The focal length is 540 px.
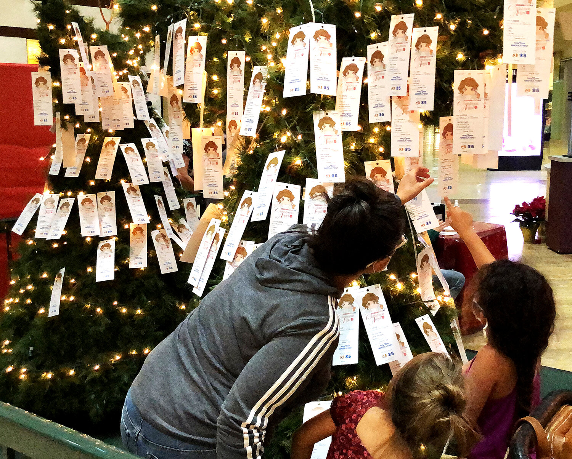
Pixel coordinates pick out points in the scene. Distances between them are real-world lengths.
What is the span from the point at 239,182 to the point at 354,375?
931mm

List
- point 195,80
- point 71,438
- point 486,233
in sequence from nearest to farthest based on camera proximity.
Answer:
point 71,438 → point 195,80 → point 486,233

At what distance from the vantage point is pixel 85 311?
2.98 meters

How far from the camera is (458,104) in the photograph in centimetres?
190

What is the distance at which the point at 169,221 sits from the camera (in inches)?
125

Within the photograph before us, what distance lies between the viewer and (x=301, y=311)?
113 cm

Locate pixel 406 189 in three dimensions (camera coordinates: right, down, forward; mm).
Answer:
(396, -130, 1771)

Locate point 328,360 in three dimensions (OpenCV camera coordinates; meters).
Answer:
(0.10, 0.30, 1.22)

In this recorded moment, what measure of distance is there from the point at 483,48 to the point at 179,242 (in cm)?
196

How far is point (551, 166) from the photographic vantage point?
6.28 metres

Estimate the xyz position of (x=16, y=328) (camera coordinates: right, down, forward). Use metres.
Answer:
(-1.52, 0.56, 3.04)

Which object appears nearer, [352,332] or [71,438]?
[71,438]

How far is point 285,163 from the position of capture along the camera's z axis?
2100 mm

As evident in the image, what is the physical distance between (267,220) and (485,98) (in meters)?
0.93

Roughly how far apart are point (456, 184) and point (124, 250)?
185 cm

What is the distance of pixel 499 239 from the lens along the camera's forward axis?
4.30m

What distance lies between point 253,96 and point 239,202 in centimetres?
45

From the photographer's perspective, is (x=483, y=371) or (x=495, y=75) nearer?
(x=483, y=371)

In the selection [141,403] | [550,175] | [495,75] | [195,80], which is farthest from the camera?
[550,175]

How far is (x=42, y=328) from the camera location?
2.94 metres

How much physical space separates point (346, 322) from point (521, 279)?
667mm

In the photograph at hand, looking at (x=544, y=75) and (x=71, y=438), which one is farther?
(x=544, y=75)

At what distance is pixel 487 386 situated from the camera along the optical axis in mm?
1583
